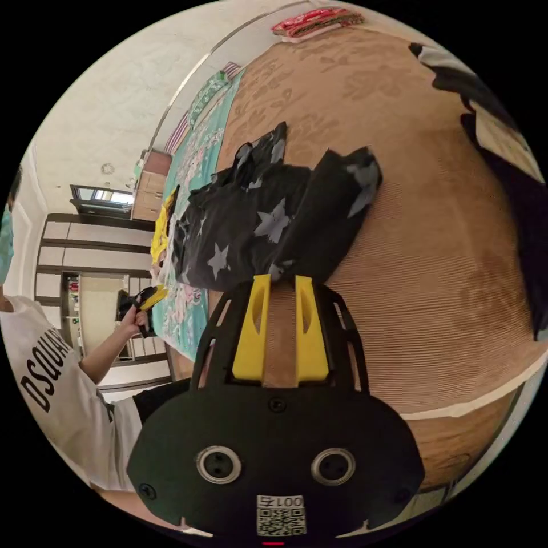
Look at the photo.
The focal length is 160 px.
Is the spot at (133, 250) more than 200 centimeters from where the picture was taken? yes
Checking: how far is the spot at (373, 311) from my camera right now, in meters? Estimated at 0.15 meters.
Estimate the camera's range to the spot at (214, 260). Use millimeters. It's 318 millimeters away.
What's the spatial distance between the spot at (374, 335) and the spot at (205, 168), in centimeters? About 74 centimeters.
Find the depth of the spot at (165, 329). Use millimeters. I'd estimate 732 millimeters.
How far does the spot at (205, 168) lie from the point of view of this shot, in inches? Approximately 21 inches.
